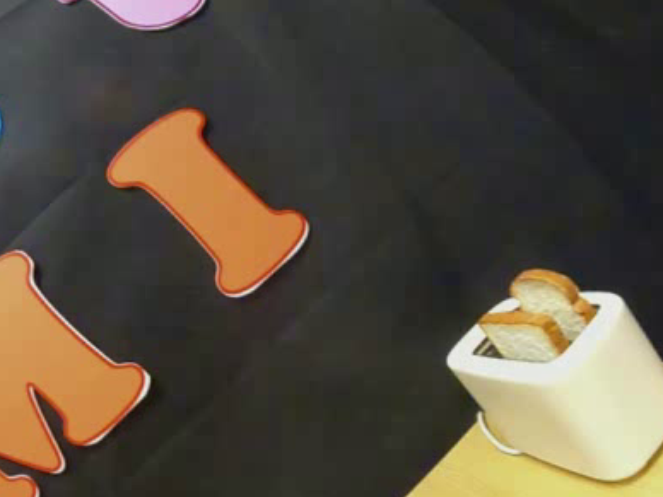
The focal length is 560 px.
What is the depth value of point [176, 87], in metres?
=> 0.778
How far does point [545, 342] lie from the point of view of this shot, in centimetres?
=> 40.1
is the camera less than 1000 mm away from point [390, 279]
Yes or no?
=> Yes.
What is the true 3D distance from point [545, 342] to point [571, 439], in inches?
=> 4.0
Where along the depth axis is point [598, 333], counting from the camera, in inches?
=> 14.9
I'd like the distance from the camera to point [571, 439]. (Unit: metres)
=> 0.403
